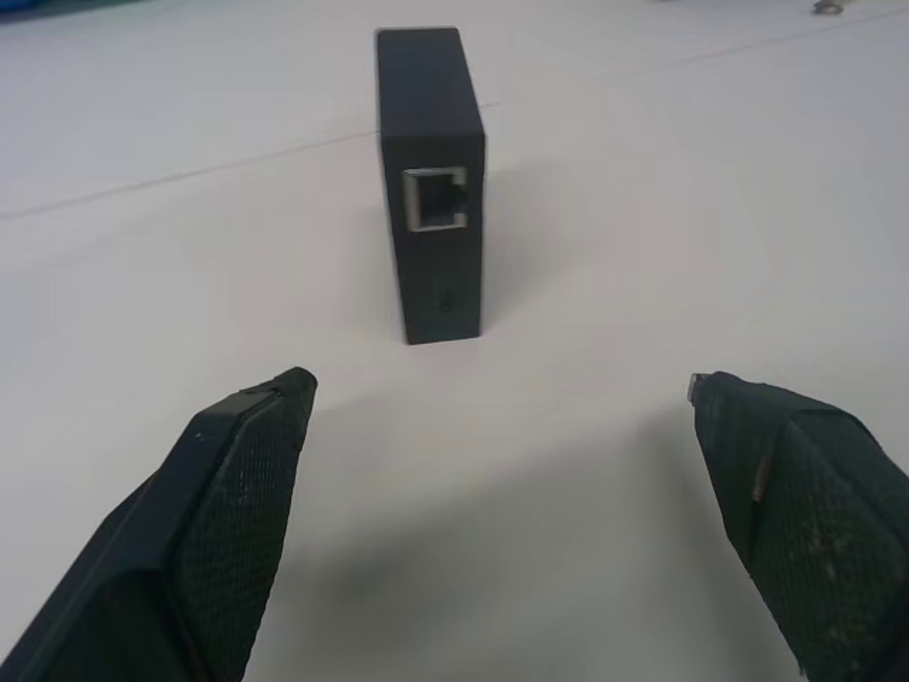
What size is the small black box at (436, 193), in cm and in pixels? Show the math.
Physical span ≈ 7.4 cm
Edges: (424, 28), (448, 340)
Apparent span = √((448 − 424)² + (340 − 28)²) = 313 px
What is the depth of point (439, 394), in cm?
12.9
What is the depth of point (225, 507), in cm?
6.5
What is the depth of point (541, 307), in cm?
14.5
